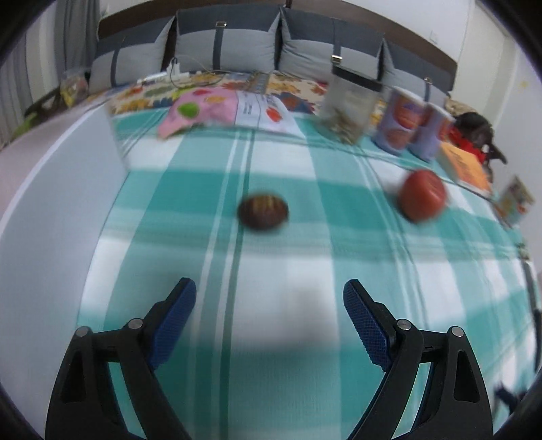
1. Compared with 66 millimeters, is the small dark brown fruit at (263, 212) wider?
No.
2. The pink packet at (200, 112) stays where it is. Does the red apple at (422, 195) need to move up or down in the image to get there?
Up.
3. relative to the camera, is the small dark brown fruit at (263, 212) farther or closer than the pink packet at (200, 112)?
Closer.
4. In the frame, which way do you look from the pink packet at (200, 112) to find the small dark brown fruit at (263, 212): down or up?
Down.
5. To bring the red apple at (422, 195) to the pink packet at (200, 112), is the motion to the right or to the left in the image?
Left.
